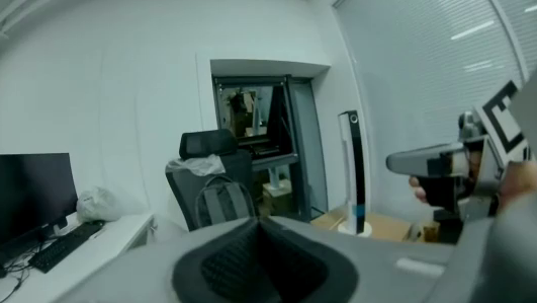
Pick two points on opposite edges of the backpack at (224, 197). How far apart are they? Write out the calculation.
Physical span ≈ 26.0 cm
Edge pixels: (195, 204), (248, 193)
Span in the image = √((248 - 195)² + (204 - 193)²) = 54 px
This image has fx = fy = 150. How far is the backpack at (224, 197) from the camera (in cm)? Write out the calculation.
Distance from the camera = focal length · physical span / span in the image = 150 · 26.0 / 54 = 72.2 cm
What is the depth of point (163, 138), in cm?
92.9
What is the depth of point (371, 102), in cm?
104.2
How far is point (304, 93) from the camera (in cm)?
164.2
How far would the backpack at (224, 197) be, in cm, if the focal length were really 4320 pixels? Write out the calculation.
Distance from the camera = focal length · physical span / span in the image = 4320 · 26.0 / 54 = 2080.0 cm
